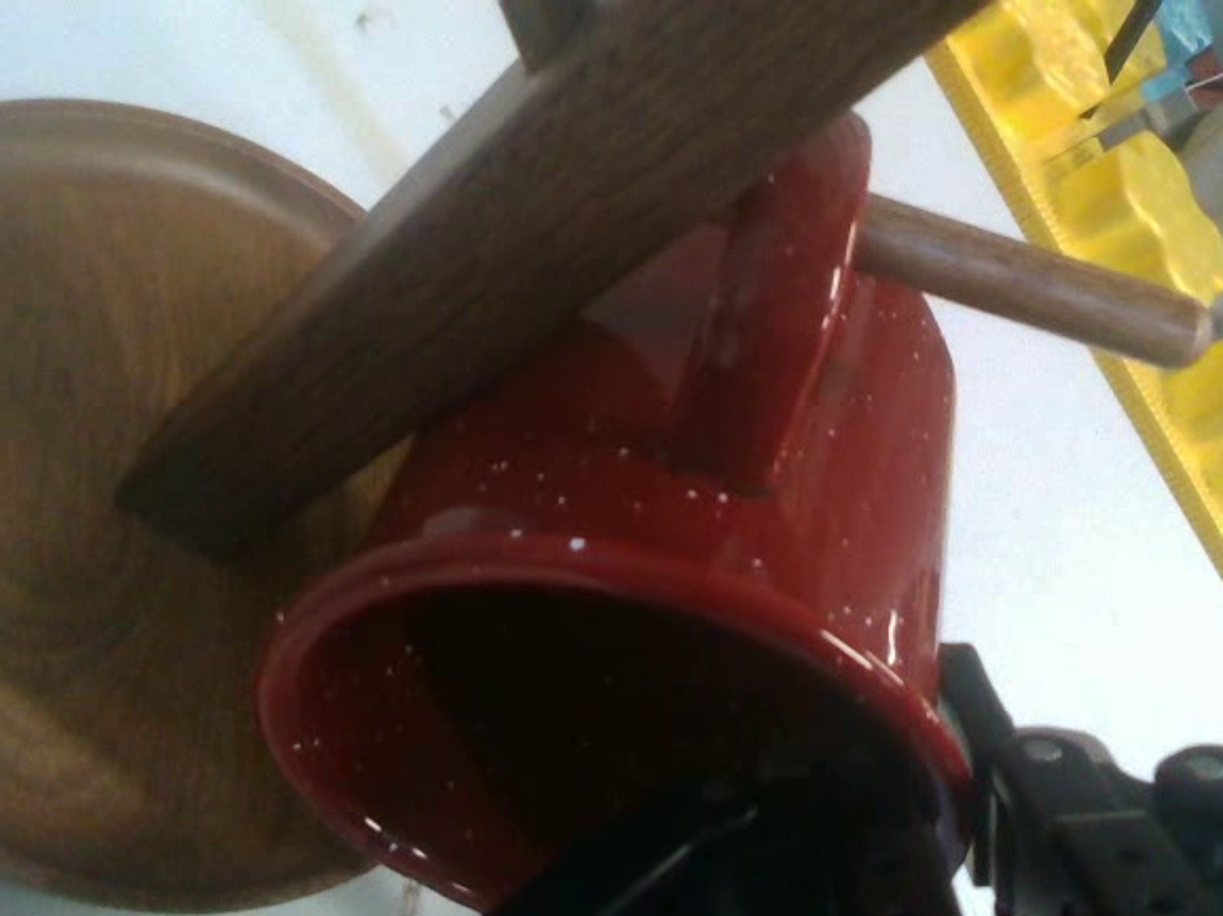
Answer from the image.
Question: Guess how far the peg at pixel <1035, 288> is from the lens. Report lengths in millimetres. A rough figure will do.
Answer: 159

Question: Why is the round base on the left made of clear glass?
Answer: It isn't glass; it looks like wood.

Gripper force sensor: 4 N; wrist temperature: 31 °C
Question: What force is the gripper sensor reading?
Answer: The gripper force sensor reads 4 N.

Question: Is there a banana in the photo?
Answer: No, there isn't.

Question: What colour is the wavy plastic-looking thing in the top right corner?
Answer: It is yellow.

